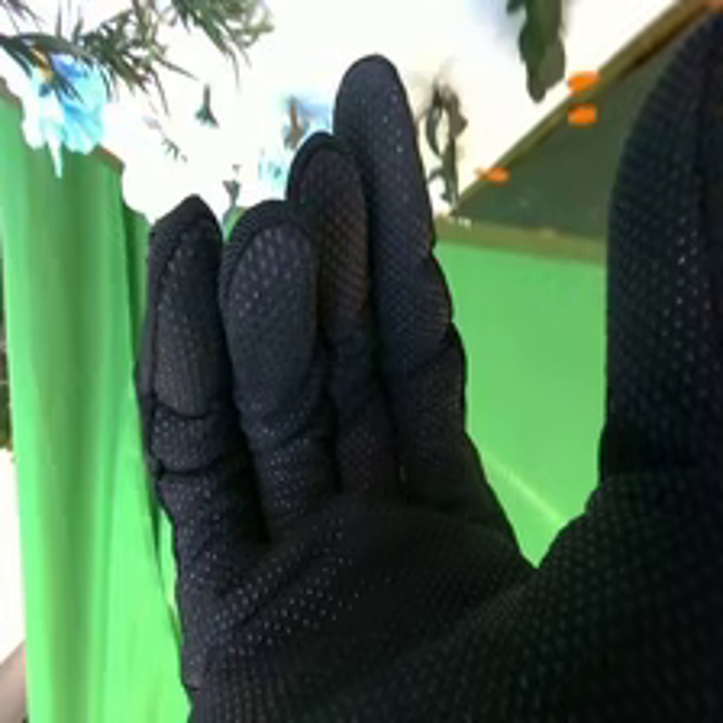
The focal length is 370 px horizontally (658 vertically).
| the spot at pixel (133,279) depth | 0.95 m |
